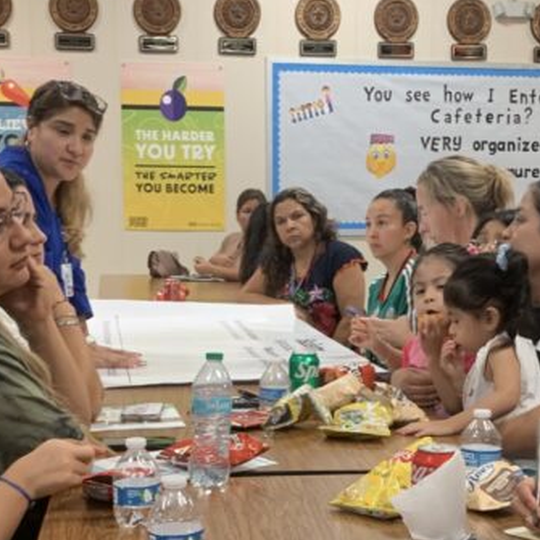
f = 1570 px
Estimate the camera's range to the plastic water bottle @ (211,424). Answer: 7.0 ft
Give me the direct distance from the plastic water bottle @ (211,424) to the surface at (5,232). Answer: 1.3 ft
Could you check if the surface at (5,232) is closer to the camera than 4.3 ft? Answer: No
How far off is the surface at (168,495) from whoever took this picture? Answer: 5.5 ft
